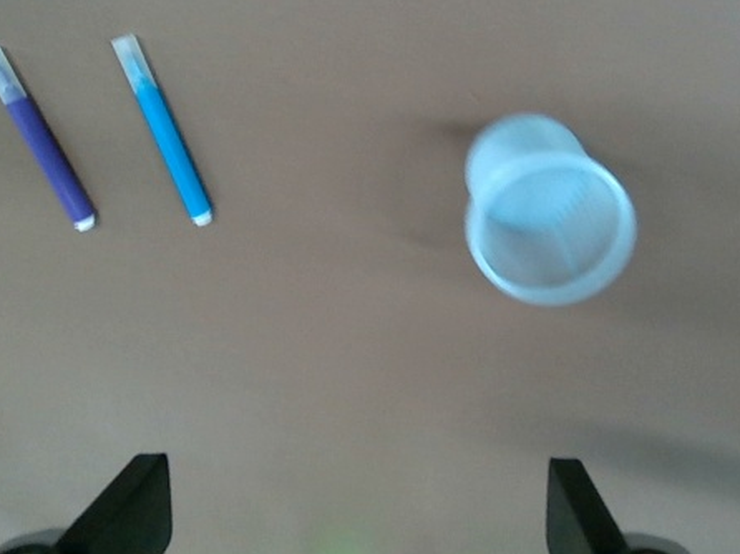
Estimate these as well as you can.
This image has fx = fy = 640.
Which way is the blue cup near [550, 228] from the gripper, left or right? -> Right
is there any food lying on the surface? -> no, none in view
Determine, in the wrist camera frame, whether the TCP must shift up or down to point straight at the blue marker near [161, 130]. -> Up
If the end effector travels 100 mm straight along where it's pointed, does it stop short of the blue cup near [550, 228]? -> Yes
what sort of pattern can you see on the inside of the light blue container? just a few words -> fine mesh-like lines
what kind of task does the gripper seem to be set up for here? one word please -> tidying
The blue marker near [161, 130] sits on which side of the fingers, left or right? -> Left
